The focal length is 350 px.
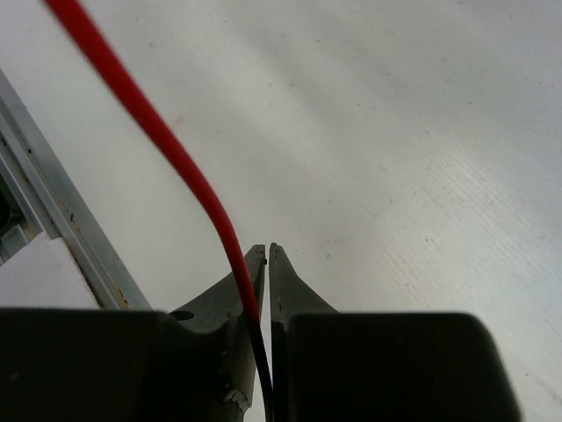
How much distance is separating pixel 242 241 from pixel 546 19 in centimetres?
28.9

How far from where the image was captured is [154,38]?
1.051ft

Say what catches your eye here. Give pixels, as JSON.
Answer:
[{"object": "thin red cord", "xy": [167, 145]}]

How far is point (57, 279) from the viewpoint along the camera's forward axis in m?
0.291

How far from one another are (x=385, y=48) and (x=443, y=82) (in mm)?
54

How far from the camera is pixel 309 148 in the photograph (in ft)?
0.902

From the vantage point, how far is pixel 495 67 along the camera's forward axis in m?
0.261

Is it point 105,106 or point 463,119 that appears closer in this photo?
point 463,119

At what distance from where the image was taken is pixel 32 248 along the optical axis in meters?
0.302

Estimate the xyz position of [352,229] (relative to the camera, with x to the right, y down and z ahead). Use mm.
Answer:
(53, 10, 258)

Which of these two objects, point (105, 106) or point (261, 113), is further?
point (105, 106)

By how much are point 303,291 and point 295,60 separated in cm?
25.0

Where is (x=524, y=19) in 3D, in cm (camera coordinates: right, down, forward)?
(18.9, -15.2, 26.4)

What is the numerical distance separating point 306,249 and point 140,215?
0.144 m

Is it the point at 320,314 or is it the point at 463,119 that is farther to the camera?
the point at 463,119

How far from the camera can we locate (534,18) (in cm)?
26.3

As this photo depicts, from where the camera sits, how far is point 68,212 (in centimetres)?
30.5

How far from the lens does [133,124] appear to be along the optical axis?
0.306m
